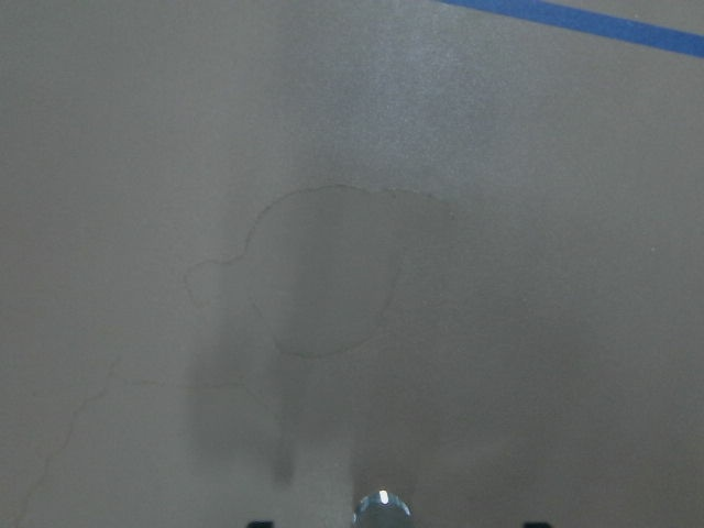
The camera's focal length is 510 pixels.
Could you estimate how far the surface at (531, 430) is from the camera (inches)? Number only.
7.6
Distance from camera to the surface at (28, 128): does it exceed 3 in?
yep
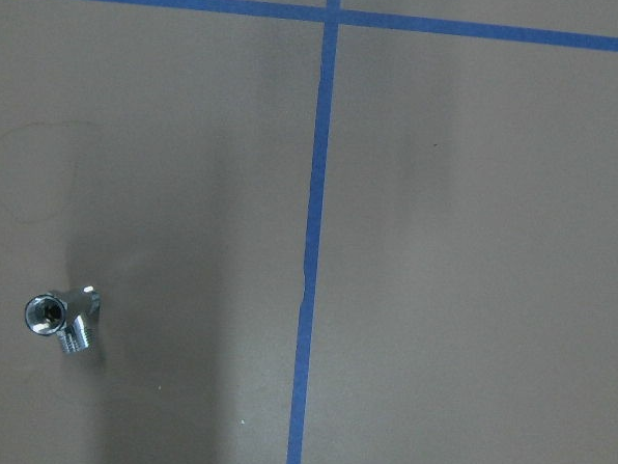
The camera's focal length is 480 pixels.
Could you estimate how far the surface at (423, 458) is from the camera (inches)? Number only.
13.8
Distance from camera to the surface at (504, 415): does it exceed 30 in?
nope
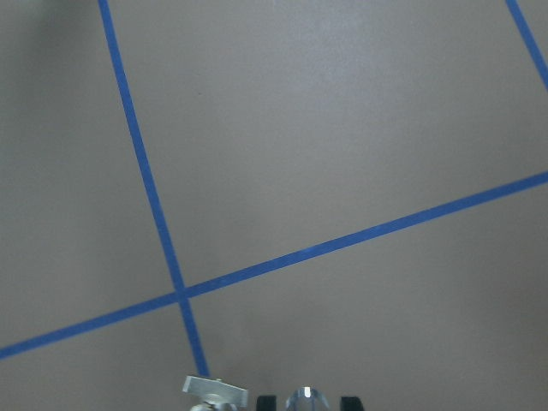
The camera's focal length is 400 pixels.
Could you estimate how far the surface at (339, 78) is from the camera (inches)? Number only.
15.1
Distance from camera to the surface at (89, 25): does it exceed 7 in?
yep
